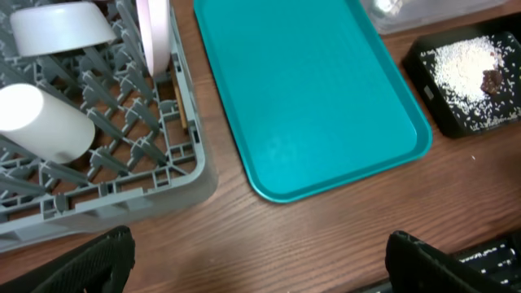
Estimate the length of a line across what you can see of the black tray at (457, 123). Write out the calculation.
Physical size: about 19.1 cm
Opposite edges: (459, 28), (484, 131)
Apparent size = sqrt((484 - 459)^2 + (131 - 28)^2) = 106 px
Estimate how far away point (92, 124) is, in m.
0.350
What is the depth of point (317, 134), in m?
0.412
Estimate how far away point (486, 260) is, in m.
0.360
